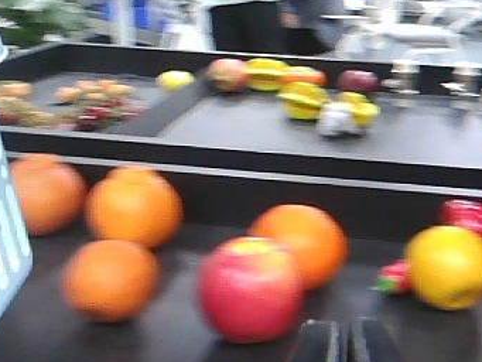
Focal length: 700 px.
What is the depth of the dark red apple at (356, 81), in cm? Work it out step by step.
Actual span ≈ 8.8 cm
Edge pixels: (338, 79), (379, 84)
Apparent span = √((379 − 338)² + (84 − 79)²) = 41 px
Depth = focal length × actual span / apparent span = 700 × 8.8 / 41 = 150.2 cm
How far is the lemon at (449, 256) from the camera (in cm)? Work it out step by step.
Actual span ≈ 8.2 cm
Edge pixels: (444, 227), (460, 309)
Apparent span = √((460 − 444)² + (309 − 227)²) = 84 px
Depth = focal length × actual span / apparent span = 700 × 8.2 / 84 = 68.3 cm
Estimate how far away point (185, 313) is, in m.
0.69
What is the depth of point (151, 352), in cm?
62.3
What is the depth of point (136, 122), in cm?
119.4
